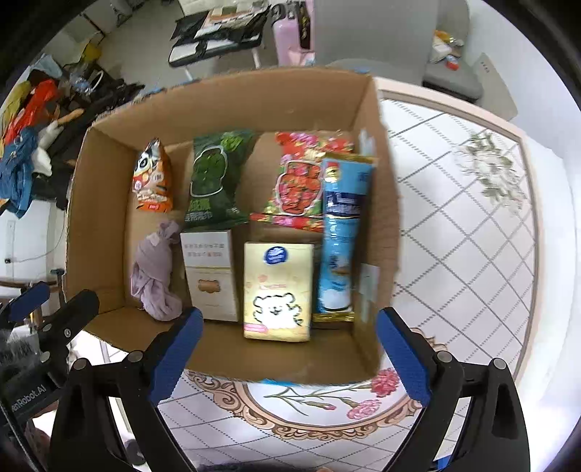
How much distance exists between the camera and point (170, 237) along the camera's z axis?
240 millimetres

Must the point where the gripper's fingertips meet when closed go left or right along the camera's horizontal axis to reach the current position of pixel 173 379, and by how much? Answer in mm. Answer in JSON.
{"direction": "left", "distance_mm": 50}

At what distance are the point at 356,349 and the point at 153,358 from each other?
16.8 centimetres

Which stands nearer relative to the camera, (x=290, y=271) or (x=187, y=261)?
(x=290, y=271)

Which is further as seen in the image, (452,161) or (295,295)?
(452,161)

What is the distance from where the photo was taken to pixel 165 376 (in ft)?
0.22

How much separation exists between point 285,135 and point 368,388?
32.9 cm

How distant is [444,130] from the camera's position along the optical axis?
9.52 inches

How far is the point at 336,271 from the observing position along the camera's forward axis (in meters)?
0.20

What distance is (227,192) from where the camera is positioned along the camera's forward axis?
0.727ft

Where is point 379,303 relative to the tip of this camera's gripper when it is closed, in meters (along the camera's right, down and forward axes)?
(0.068, 0.007, 0.026)

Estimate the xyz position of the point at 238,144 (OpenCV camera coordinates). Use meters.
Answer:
(-0.057, -0.116, 0.232)

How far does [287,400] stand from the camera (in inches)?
9.76

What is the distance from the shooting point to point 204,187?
21.5cm

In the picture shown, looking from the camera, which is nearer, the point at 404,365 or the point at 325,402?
the point at 404,365

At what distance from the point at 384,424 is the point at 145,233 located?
447 mm

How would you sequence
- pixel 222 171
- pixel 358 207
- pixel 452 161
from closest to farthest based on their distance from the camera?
pixel 358 207, pixel 222 171, pixel 452 161

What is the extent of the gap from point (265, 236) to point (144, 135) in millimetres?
220

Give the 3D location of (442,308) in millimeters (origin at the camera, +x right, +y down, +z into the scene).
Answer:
(202, 82, 235)

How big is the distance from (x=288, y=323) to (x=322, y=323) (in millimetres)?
60

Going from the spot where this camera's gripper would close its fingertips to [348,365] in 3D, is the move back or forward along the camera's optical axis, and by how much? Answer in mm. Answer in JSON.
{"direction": "forward", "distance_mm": 24}

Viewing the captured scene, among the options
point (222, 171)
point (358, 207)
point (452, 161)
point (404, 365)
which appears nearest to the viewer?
point (404, 365)

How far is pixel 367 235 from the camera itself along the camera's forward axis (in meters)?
0.19

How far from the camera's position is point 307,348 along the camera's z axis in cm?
19.0

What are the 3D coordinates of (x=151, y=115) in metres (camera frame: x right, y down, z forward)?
(-0.158, -0.152, 0.190)

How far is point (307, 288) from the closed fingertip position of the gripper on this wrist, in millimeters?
72

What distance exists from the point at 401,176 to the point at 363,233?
4.60 inches
